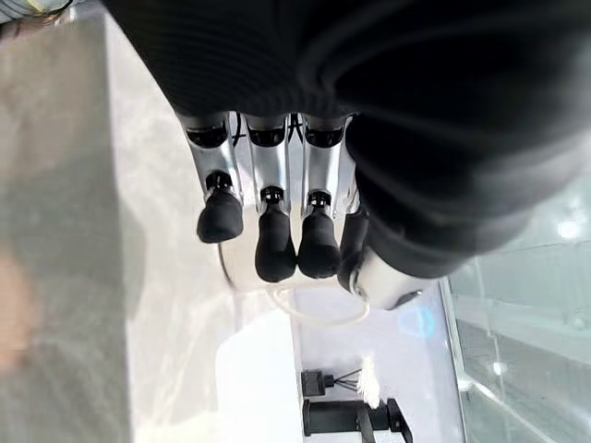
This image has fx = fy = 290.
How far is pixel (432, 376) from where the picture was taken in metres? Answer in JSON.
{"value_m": 0.613}
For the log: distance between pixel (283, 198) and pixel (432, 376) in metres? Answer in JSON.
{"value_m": 0.627}
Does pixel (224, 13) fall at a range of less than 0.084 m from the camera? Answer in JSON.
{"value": true}
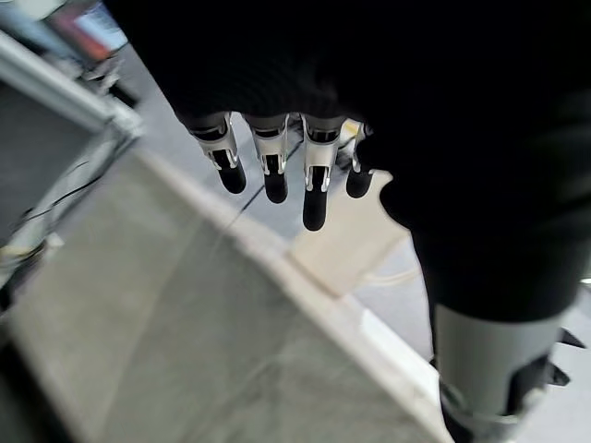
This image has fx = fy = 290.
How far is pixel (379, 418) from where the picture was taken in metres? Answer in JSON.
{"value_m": 0.164}
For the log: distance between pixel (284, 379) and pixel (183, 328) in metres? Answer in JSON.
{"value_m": 0.080}
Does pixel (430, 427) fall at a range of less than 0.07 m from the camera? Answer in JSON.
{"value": false}
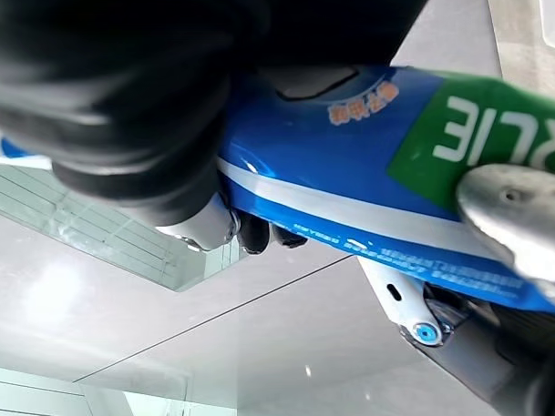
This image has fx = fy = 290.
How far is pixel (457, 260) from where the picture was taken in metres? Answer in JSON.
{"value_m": 0.072}
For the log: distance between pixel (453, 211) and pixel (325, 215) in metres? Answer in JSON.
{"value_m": 0.029}
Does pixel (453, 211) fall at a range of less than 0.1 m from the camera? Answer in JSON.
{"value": true}
